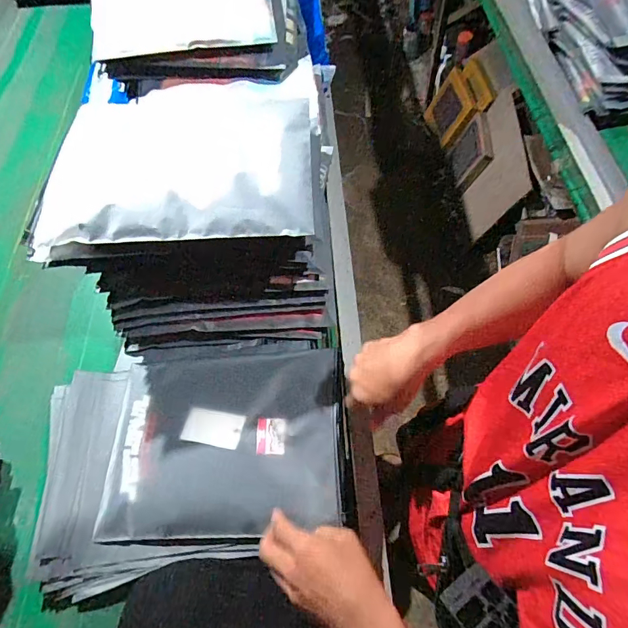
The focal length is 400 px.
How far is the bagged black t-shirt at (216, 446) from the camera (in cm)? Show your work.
Edges: (112, 446), (338, 446)
Real span ≈ 32.3 cm
Apparent span = 338 − 112 = 226 px
Depth = focal length × real span ÷ apparent span = 400 × 32.3 ÷ 226 = 57.2 cm
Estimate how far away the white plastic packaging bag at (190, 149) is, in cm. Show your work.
Edges: (42, 193), (312, 166)
Real span ≈ 36.3 cm
Apparent span = √((312 − 42)² + (193 − 166)²) = 271 px
Depth = focal length × real span ÷ apparent span = 400 × 36.3 ÷ 271 = 53.6 cm
